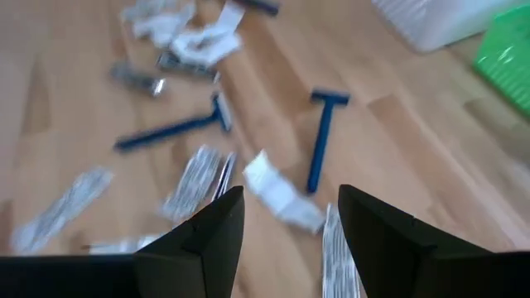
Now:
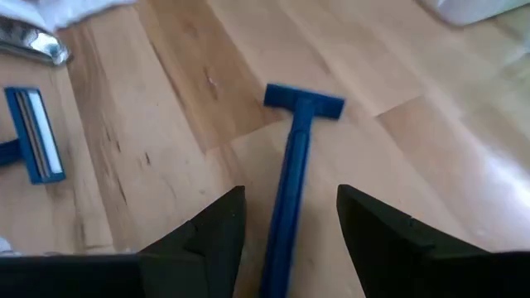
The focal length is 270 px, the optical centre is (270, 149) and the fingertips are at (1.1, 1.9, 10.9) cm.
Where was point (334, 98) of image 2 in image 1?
[343, 97]
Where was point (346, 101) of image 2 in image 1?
[351, 97]
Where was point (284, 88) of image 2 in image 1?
[319, 94]
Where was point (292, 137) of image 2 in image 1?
[322, 120]
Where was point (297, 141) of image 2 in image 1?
[325, 122]
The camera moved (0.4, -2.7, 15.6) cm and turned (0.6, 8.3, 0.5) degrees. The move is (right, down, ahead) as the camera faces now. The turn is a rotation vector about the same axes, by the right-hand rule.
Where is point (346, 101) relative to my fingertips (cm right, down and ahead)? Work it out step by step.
Match in image 1: (351, 97)
Lens distortion: small
Without the rotation = (351, 97) rotated by (-0.6, -8.3, -0.5) degrees = (309, 101)
Shift in x = 309 - 346 = -37 px
Pixels from centre = 309 - 270 = 39 px
Depth = (focal length * move right - pixels from centre * move ahead) / shift = (270 * 0.4 - 39 * 15.6) / (-37) = (108 - 608.4) / (-37) = -500.4 / (-37) = 13.5 cm
Right of the camera = (x - centre x) * depth / focal length = (346 - 270) * 13.5 / 270 = 3.8 cm
Down from the camera = (y - centre y) * depth / focal length = (101 - 149) * 13.5 / 270 = -2.4 cm
Offset = (right, down, depth) - fingertips = (3.8, -2.4, 13.5) - (1.1, 1.9, 10.9) = (2.7, -4.3, 2.6) cm
Between the fingers? no
